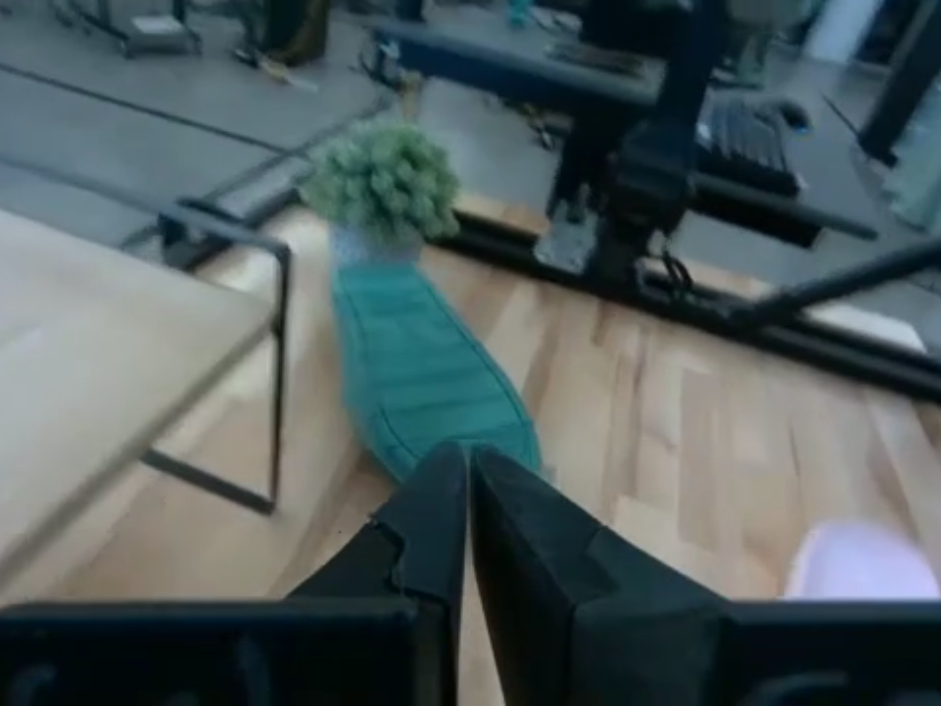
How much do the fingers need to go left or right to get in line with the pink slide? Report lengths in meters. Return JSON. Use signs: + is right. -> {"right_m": 0.266}
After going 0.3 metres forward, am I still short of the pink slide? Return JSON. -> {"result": false}
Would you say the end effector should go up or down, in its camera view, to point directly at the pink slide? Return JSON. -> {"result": "down"}
